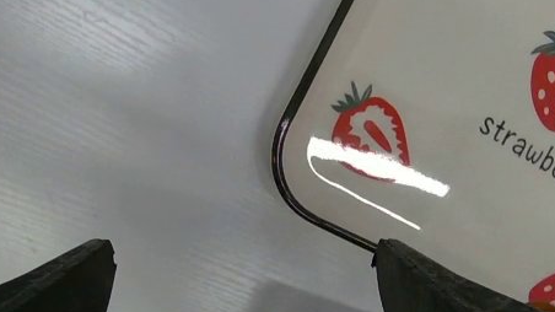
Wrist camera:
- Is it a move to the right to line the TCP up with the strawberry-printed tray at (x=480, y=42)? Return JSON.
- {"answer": true}
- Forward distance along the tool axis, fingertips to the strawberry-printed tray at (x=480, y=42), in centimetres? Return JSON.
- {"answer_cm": 17.4}
